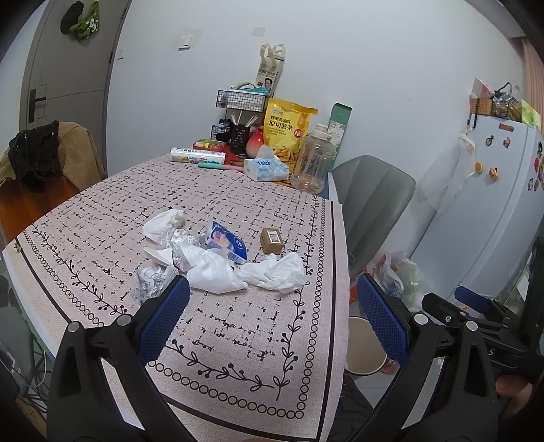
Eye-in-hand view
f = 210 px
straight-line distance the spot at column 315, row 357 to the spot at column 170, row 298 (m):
0.219
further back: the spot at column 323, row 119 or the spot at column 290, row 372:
spot at column 323, row 119
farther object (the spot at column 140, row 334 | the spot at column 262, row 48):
spot at column 262, row 48
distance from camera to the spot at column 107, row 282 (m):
0.230
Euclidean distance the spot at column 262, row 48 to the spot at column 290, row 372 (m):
1.069
